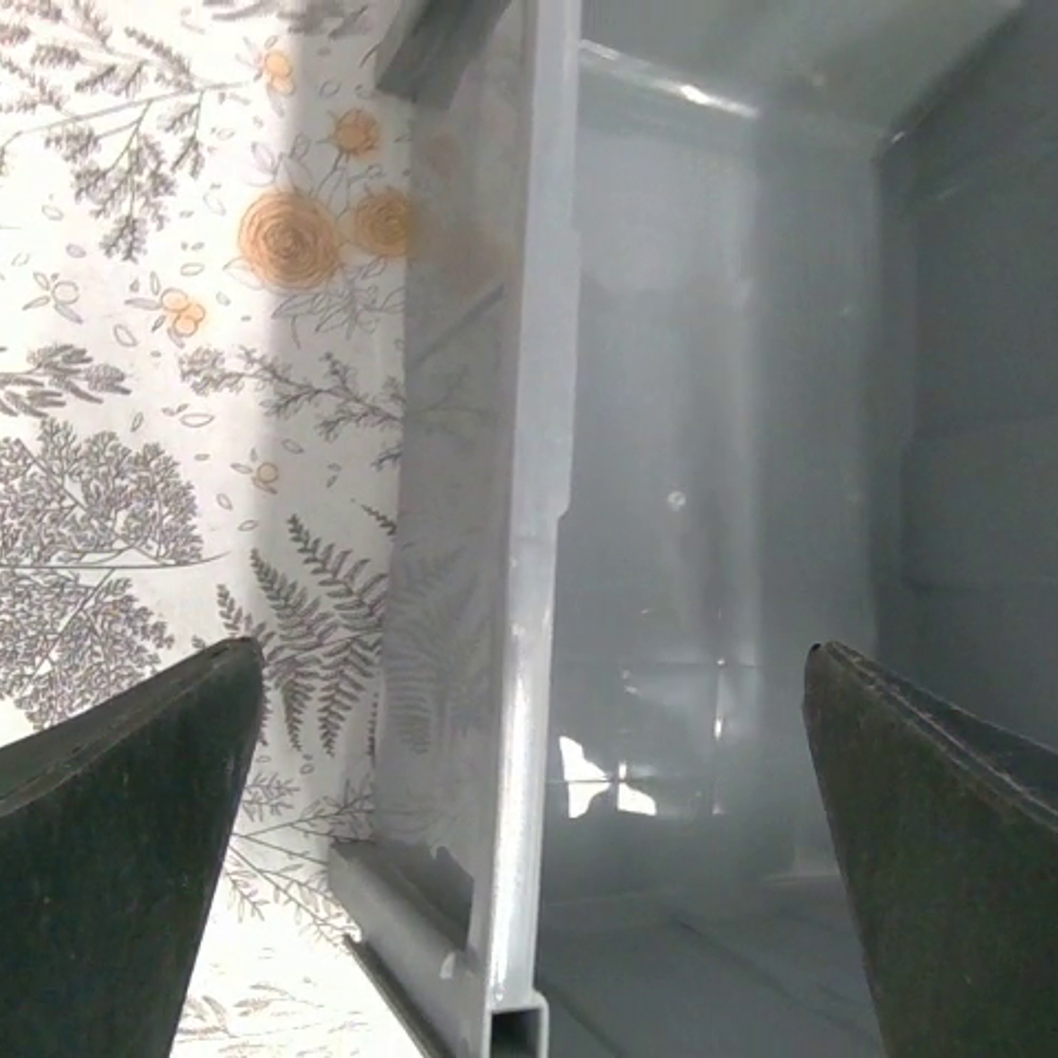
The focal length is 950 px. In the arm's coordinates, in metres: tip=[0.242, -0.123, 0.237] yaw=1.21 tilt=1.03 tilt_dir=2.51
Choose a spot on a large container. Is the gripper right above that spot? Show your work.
Large container: at (827, 303)
Going straight down, the gripper lands at: (292, 645)
Gap right in the image: about 0.263 m
Gap up in the image: about 0.174 m
Image right, in the arm's axes = (cos(yaw), sin(yaw)) = (cos(1.21), sin(1.21)) = (0.353, 0.936)
Image up, in the arm's axes = (-sin(yaw), cos(yaw)) = (-0.936, 0.353)
Move = gap right * image right + gap up * image up = 0.263 * (0.353, 0.936) + 0.174 * (-0.936, 0.353) = (-0.070, 0.308) m
New position = tip + move = (0.242, -0.123) + (-0.070, 0.308) = (0.172, 0.185) m
Length of the move = sqrt((-0.070)^2 + 0.308^2) = 0.316 m
Lined up (within 0.02 m)? 0.316 >= 0.02, so no
